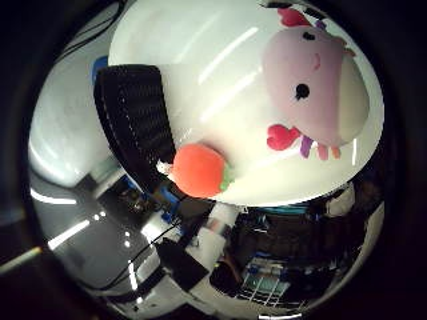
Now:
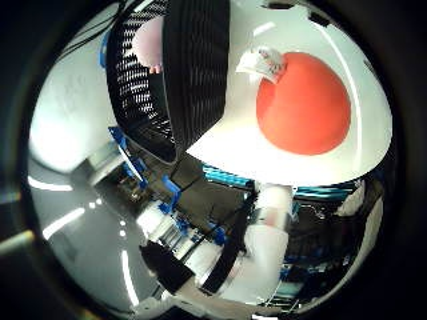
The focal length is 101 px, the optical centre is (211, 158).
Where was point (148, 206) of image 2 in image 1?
[151, 216]
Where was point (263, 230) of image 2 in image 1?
[206, 232]
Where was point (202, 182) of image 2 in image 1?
hidden
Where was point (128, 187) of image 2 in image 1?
[131, 198]
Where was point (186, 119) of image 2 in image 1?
[151, 181]
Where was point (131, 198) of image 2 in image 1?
[134, 208]
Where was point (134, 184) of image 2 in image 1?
[136, 196]
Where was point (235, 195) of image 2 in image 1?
hidden
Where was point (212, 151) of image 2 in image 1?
hidden
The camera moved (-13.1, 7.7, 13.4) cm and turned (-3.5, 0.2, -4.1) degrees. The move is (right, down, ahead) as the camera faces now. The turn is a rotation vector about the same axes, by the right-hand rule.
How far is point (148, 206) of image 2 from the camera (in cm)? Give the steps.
Match in image 1: (151, 216)
Lens distortion: too large to triangulate
Depth ≈ 508.8 cm
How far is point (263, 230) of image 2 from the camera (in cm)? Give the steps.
Match in image 1: (206, 232)
Lens distortion: too large to triangulate
Depth ≈ 15.3 cm
